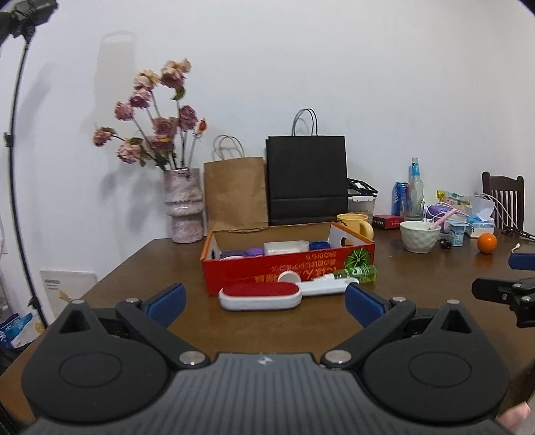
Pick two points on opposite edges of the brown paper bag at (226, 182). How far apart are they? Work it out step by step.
Real size ≈ 21.0 cm
Edge pixels: (204, 184), (265, 181)
Apparent size = √((265 - 204)² + (184 - 181)²) = 61 px
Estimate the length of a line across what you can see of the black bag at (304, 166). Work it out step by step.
Real size ≈ 25.8 cm
Edge pixels: (266, 168), (346, 164)
Apparent size = √((346 - 266)² + (168 - 164)²) = 80 px
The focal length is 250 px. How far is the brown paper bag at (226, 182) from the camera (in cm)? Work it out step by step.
Distance = focal length × real size / apparent size = 250 × 21.0 / 61 = 86.1 cm
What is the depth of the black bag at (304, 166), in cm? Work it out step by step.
Distance = focal length × real size / apparent size = 250 × 25.8 / 80 = 80.6 cm
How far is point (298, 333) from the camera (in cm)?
31.7
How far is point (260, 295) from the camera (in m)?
0.376
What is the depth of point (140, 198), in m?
0.868
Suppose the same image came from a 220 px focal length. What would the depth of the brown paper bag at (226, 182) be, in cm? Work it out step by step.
Distance = focal length × real size / apparent size = 220 × 21.0 / 61 = 75.7 cm
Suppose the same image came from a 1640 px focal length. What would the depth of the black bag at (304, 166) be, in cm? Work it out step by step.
Distance = focal length × real size / apparent size = 1640 × 25.8 / 80 = 528.9 cm
